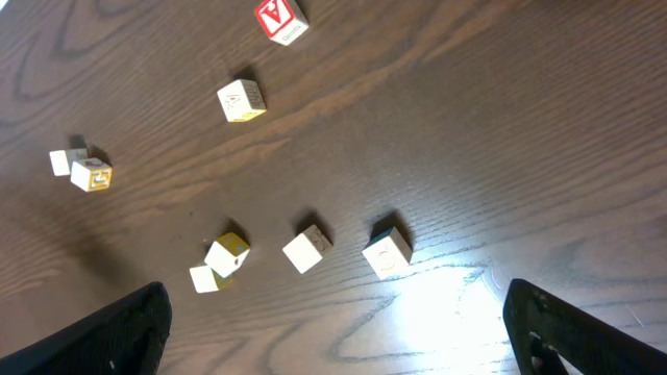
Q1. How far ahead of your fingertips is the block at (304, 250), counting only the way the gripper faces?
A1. 19.1 centimetres.

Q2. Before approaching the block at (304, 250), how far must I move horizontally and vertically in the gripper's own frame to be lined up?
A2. Left 2.5 centimetres, down 11.6 centimetres.

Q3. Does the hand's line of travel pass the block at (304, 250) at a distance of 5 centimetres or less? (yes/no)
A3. No.

